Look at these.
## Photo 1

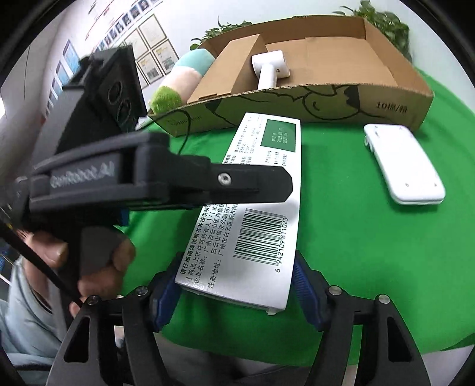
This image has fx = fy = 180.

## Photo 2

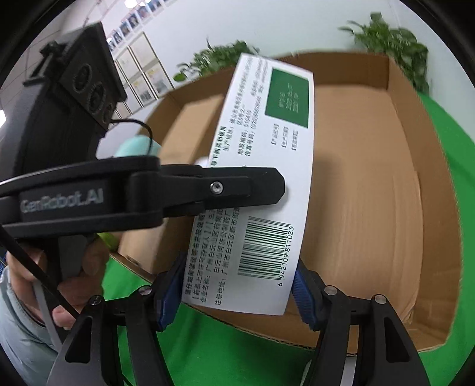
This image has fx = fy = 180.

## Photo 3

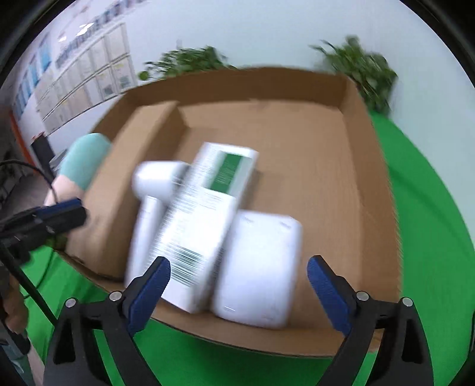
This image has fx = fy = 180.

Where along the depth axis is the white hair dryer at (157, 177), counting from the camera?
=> 19.2 centimetres
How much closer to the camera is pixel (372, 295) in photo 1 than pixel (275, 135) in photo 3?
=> 16.5 centimetres
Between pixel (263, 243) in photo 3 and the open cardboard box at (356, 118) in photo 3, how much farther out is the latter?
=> 3.8 centimetres
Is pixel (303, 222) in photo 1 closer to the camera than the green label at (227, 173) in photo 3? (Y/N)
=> Y
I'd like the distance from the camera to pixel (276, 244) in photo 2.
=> 10.3 centimetres
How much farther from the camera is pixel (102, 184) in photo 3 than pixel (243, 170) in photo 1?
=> 11.0 centimetres
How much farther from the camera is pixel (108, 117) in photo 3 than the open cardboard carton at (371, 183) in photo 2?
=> 9.4 centimetres
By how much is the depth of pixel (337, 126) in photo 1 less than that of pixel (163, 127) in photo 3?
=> 4.0 centimetres
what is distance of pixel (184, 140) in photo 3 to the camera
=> 28.4 centimetres
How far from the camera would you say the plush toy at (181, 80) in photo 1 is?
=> 25.4 centimetres
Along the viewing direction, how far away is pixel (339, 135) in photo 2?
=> 21.1 centimetres
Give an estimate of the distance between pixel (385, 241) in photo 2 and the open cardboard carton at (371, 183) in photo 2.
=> 7.0 centimetres
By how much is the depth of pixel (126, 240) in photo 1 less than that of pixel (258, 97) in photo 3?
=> 18.4 centimetres
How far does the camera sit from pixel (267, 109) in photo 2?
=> 11.1 centimetres
